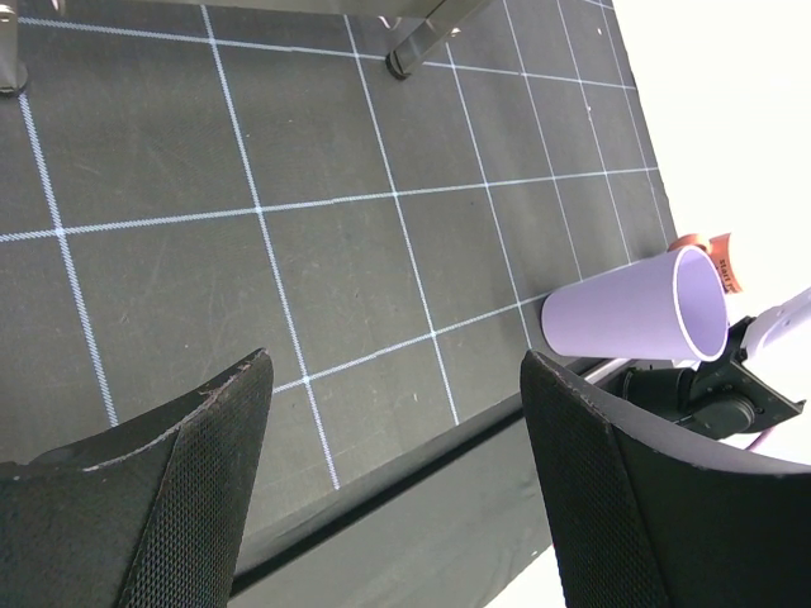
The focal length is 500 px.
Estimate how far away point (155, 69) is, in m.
0.279
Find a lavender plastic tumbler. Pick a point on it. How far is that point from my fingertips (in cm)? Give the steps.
Where the fingertips would meet: at (395, 367), depth ≈ 14.9 cm
Lavender plastic tumbler: at (657, 307), depth ≈ 35.5 cm
Forward = object depth - fingertip depth = 35.5 - 14.9 = 20.6 cm
Right of the fingertips ≈ 18.3 cm
Down from the fingertips ≈ -1.8 cm
Total distance = √(forward² + right² + down²) = √(20.6² + 18.3² + (-1.8)²) = 27.6 cm
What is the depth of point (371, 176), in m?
0.361
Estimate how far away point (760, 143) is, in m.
0.615
